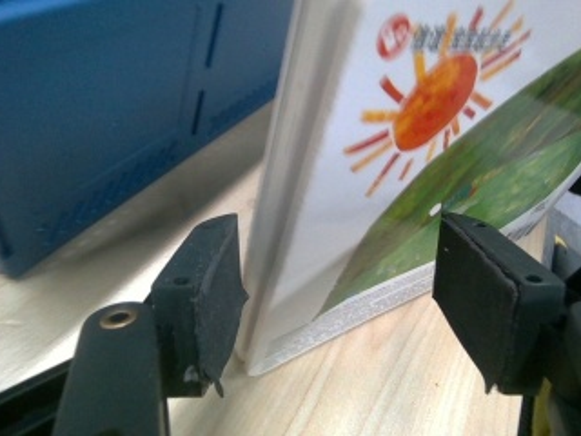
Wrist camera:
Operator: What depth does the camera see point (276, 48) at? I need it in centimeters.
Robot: about 18.6 cm
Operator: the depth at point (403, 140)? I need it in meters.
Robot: about 0.089 m
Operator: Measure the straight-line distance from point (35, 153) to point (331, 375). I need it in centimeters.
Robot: about 12.1 cm
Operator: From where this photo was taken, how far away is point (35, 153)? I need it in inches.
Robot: about 4.0 in
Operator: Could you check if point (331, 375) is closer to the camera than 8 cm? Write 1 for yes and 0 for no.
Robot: 0
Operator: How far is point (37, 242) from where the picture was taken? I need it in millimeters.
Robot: about 128 mm
